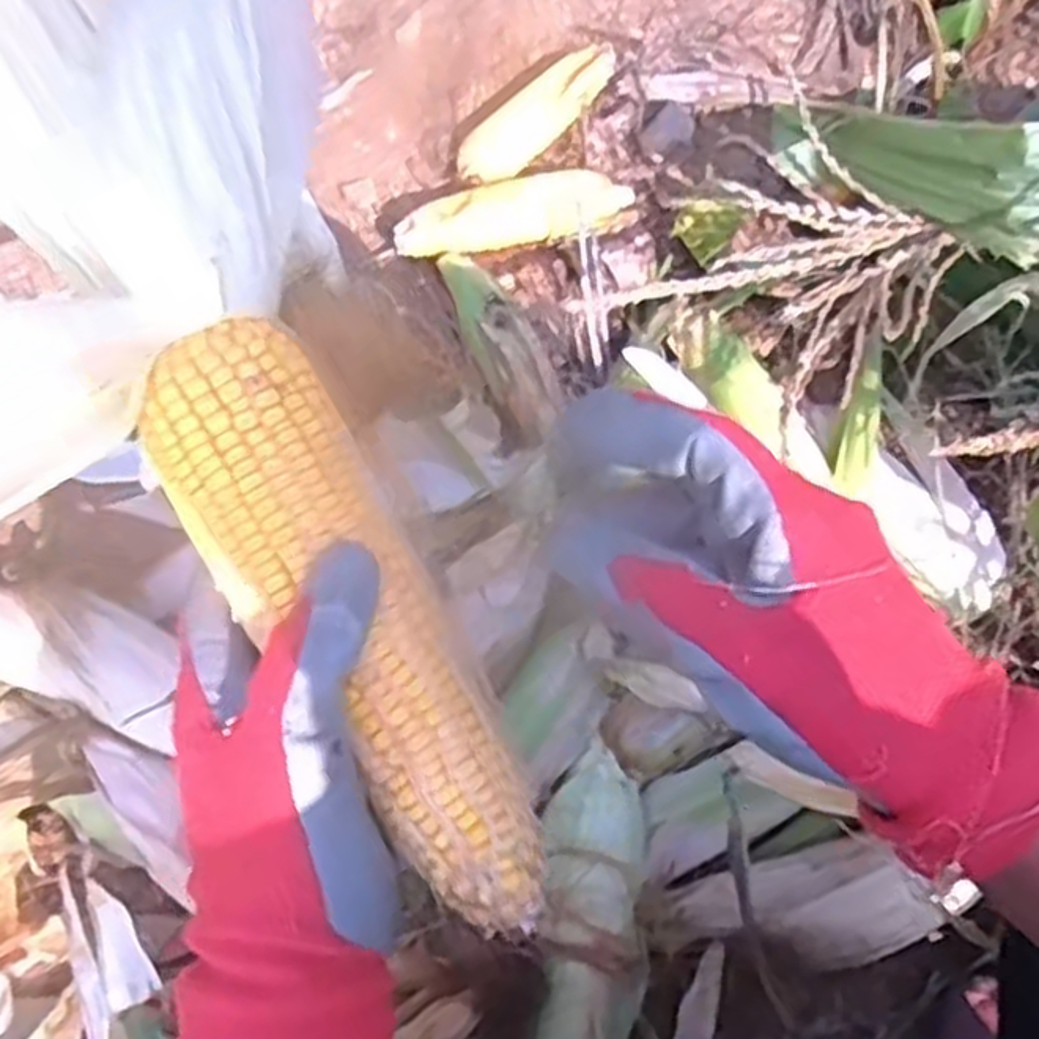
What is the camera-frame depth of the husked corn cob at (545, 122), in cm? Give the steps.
Edge pixels: (462, 180), (613, 50)
Physical size across the line of sight ≈ 18.6 cm
Apparent size = √((613 - 462)² + (180 - 50)²) = 199 px
Focal length ≈ 1030 px
Distance = focal length × physical size / apparent size = 1030 × 18.6 / 199 = 96.3 cm
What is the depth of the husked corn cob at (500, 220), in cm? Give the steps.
Edge pixels: (393, 232), (634, 193)
Physical size across the line of sight ≈ 21.3 cm
Apparent size = √((634 - 393)² + (232 - 193)²) = 244 px
Distance = focal length × physical size / apparent size = 1030 × 21.3 / 244 = 89.9 cm
